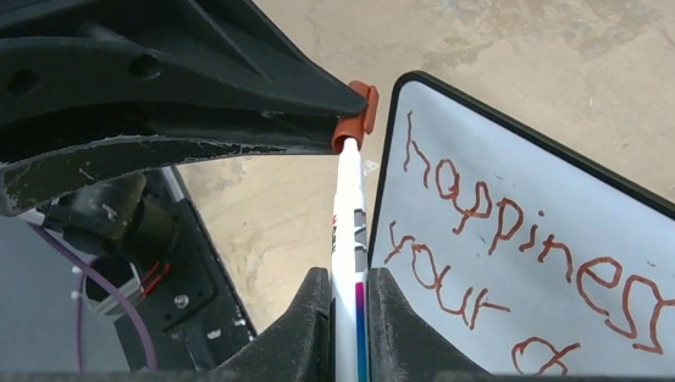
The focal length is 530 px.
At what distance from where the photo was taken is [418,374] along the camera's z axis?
0.246 ft

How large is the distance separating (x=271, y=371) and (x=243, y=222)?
49.2 cm

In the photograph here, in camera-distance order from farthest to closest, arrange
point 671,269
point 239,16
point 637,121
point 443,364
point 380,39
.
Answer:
point 380,39, point 637,121, point 671,269, point 239,16, point 443,364

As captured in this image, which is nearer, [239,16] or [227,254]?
[239,16]

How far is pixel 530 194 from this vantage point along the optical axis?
289 mm

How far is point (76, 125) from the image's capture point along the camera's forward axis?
16.8cm

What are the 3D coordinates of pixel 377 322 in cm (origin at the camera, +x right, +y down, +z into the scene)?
(0.8, 2.5, 10.0)

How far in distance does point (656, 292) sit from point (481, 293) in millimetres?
115

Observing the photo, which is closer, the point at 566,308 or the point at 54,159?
the point at 54,159

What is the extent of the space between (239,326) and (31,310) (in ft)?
0.912

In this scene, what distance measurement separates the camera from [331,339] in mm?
92

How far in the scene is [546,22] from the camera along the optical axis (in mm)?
531

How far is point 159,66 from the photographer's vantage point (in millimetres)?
162

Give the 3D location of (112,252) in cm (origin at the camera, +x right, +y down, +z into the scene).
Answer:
(-20.3, 5.6, 48.3)

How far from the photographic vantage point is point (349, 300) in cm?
11.5

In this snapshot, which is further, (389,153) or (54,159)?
(389,153)

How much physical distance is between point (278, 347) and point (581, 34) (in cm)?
51.9

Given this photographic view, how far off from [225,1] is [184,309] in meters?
0.392

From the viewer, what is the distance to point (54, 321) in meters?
0.590

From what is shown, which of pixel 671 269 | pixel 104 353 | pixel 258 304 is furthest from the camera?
pixel 104 353

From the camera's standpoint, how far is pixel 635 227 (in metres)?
0.248

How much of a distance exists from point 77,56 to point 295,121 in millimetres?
74

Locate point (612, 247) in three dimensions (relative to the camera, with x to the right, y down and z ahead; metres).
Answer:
(0.139, 0.028, 0.261)
